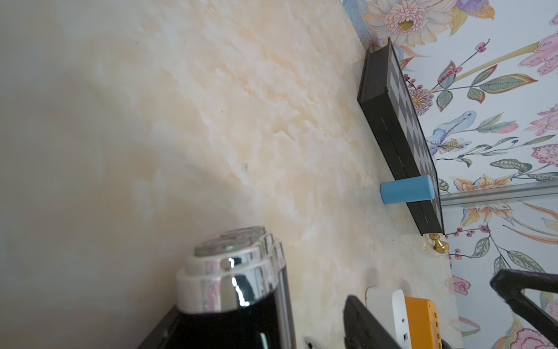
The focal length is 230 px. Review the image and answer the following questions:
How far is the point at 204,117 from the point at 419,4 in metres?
0.425

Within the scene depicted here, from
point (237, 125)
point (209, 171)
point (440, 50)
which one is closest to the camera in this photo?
point (209, 171)

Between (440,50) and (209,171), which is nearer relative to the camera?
(209,171)

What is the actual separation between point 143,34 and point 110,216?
0.078m

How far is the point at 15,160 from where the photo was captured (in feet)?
0.218

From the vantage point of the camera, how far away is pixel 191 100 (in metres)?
0.119

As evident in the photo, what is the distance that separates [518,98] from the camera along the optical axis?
493 millimetres

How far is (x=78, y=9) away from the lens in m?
0.087

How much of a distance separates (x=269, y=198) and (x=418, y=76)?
1.567ft

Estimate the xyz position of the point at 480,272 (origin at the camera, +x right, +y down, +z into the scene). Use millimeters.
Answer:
(596, 274, 719)

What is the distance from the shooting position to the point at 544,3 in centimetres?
35.9

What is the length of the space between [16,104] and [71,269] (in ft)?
0.166

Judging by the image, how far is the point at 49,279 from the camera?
0.067 m

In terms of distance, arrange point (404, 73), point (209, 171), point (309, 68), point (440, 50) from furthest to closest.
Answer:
point (404, 73), point (440, 50), point (309, 68), point (209, 171)

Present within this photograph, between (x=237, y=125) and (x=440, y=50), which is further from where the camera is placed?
(x=440, y=50)

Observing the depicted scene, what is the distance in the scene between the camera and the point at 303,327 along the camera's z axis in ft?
0.493

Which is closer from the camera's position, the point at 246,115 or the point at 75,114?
the point at 75,114

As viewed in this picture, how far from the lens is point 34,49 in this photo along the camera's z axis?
7.5cm

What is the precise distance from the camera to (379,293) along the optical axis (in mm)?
226

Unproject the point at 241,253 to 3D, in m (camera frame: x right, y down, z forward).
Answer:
(-0.013, 0.025, 0.078)

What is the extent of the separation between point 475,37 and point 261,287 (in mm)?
531

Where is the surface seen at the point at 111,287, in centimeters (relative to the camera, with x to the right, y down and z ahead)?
(-5.8, 3.7, 7.8)

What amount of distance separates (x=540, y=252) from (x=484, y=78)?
526 mm
